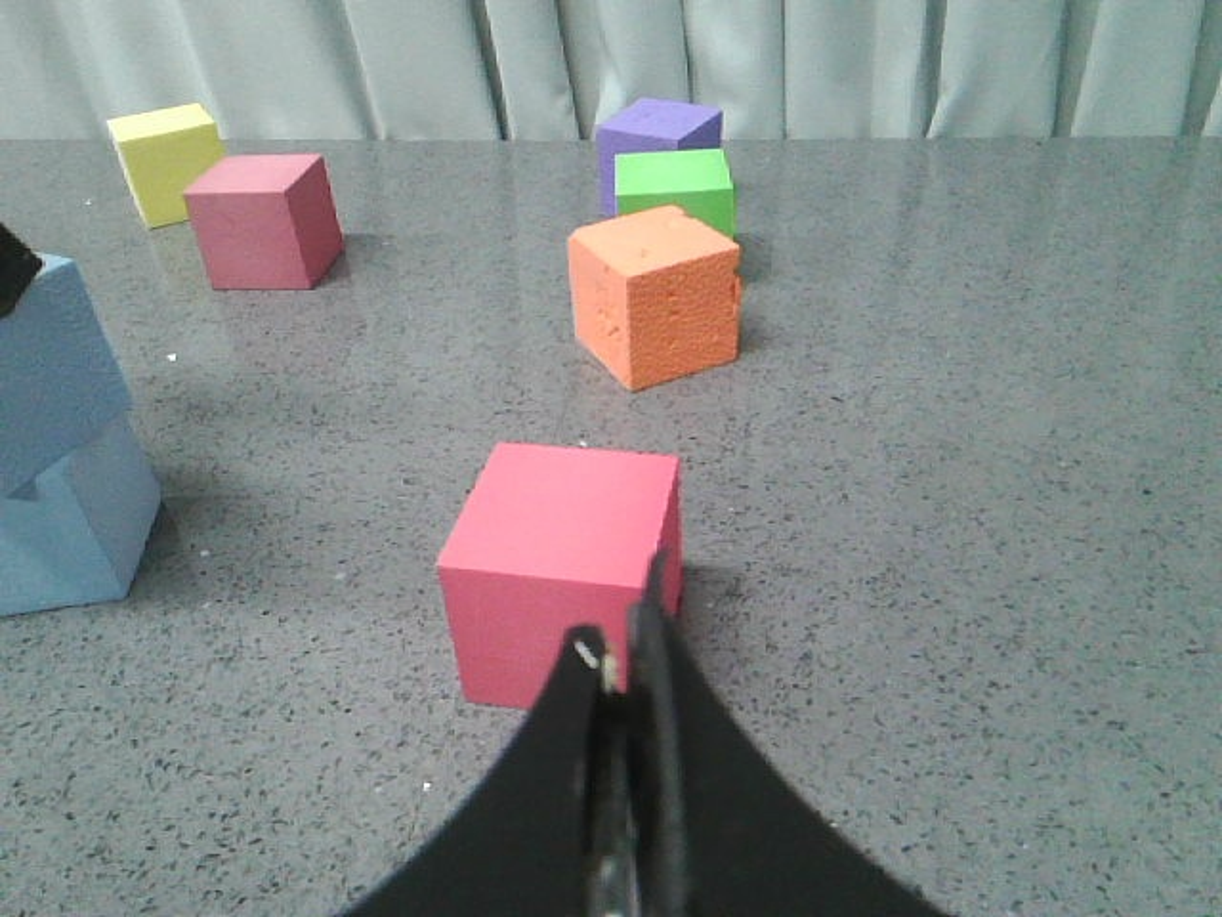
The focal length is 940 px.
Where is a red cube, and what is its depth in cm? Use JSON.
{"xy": [264, 220], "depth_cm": 52.9}
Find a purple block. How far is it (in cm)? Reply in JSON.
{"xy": [652, 125], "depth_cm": 58.1}
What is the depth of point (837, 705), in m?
0.29
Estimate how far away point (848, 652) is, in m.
0.31
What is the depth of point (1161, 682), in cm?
29.4
